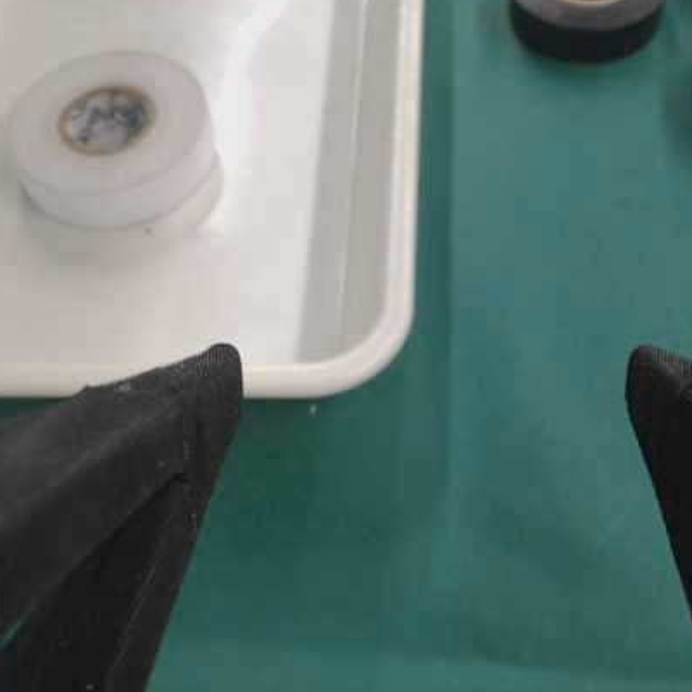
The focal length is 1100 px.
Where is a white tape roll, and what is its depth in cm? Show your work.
Position in the image: (111, 135)
Endpoints: (15, 162), (210, 117)
Apparent size = √((210 - 15)² + (162 - 117)²) = 200 px
Physical size ≈ 7.3 cm
Depth = focal length × physical size / apparent size = 1100 × 7.3 / 200 = 40.1 cm
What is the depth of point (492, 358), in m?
0.379
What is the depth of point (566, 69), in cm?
45.8
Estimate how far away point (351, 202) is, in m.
0.419
